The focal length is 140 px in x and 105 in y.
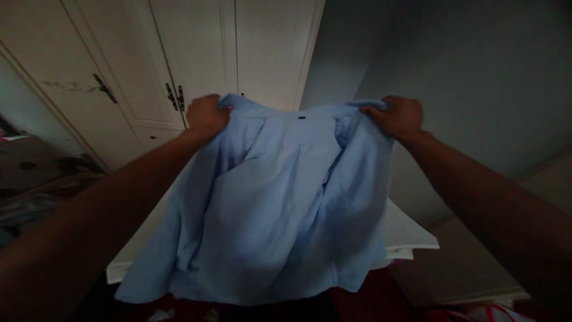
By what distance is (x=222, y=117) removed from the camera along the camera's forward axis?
278 mm

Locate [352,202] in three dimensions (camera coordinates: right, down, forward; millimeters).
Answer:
(168, 132, 339)

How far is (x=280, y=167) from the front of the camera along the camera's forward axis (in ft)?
1.058

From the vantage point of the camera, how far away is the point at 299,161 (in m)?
0.327

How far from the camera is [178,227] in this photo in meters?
0.310

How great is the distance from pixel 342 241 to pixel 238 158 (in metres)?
0.383

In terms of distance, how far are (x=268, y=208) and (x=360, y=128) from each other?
33.4 cm

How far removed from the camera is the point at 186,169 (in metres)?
0.301

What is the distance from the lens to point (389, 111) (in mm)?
278

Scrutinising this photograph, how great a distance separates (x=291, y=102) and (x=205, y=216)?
110.5 centimetres

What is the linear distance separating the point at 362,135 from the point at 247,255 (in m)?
0.466

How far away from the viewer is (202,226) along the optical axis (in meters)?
0.313

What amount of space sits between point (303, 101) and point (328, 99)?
34.8 centimetres

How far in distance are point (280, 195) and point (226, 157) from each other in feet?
0.573

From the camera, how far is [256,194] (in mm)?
315

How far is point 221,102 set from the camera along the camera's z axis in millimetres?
315

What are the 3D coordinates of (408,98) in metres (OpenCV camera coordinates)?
(0.236, -0.158, 0.264)

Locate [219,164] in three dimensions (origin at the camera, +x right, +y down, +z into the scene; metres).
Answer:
(-0.148, 0.010, 0.320)
